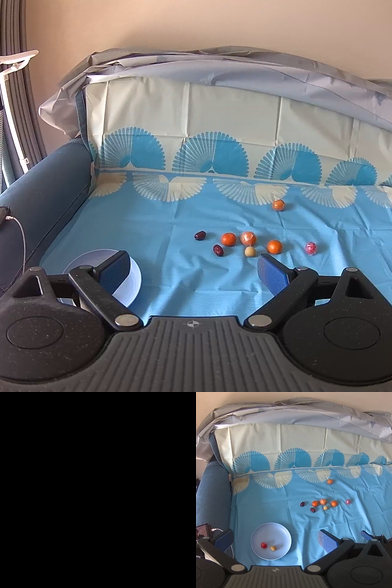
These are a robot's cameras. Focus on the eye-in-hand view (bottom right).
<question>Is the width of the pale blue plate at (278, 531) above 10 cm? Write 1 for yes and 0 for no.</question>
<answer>1</answer>
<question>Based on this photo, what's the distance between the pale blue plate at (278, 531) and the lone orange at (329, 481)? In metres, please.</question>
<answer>Around 0.479 m</answer>
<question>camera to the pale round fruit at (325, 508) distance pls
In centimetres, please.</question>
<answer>Around 71.4 cm</answer>
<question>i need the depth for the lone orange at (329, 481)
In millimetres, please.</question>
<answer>Around 819 mm</answer>
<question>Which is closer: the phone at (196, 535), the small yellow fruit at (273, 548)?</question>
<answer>The phone</answer>
